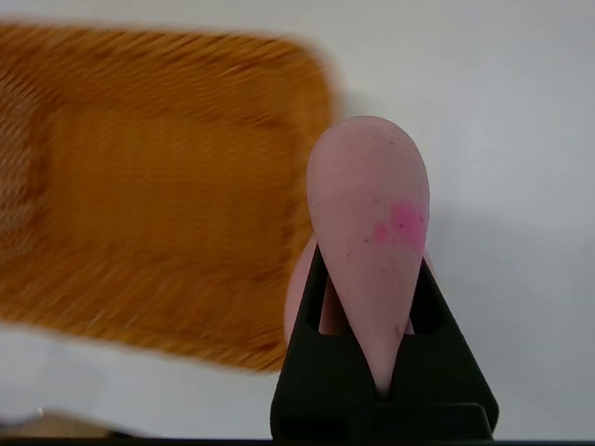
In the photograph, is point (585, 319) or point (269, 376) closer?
point (585, 319)

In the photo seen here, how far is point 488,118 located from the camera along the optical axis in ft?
0.96

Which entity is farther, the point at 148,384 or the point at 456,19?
the point at 148,384

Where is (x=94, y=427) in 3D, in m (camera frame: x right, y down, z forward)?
(-0.193, 0.196, 0.391)

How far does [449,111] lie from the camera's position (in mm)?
298

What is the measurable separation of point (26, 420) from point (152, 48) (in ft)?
1.25

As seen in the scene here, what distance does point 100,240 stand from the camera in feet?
1.17

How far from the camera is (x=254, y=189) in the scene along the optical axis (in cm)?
33.1

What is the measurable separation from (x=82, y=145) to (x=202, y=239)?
13.5cm

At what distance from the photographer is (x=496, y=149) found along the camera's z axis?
292mm

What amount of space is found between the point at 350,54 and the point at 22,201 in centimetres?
29.3

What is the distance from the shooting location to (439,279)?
1.007 feet

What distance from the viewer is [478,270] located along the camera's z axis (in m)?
0.30

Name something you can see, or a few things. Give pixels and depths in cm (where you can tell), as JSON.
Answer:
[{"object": "peach", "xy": [367, 210]}, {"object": "basket", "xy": [123, 191], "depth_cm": 35.3}]

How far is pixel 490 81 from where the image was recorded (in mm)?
290

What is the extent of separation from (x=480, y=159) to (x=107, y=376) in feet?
1.25

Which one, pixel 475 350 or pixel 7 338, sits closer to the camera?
pixel 475 350

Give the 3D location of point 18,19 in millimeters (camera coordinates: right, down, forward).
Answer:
(-254, -186, 382)
